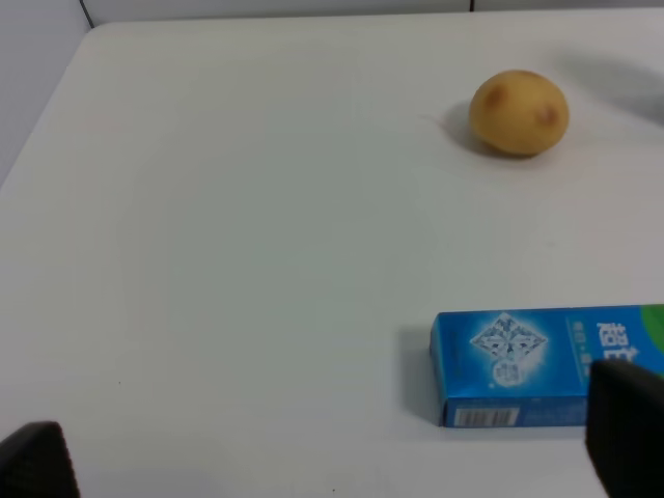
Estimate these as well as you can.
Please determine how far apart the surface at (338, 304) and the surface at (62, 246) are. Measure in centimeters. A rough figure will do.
Roughly 21cm in a straight line.
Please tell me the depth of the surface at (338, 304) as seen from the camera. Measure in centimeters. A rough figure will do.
42cm or so.
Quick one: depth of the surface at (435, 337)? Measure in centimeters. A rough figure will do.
37cm, roughly.
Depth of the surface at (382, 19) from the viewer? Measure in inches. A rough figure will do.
Estimated at 25in.
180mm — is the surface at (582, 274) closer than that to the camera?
No
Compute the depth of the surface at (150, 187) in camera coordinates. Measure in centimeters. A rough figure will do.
About 51cm from the camera.
